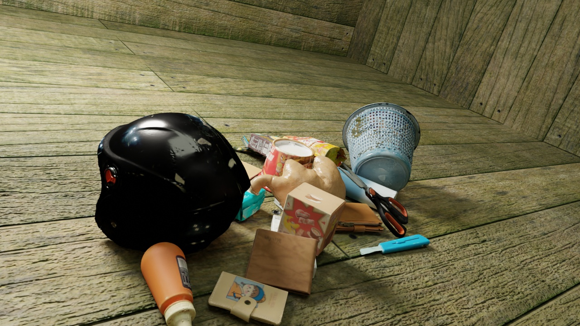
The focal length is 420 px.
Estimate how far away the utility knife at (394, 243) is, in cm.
90.9
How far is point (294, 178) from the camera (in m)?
0.86
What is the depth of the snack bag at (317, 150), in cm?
129.3
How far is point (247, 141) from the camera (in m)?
1.25
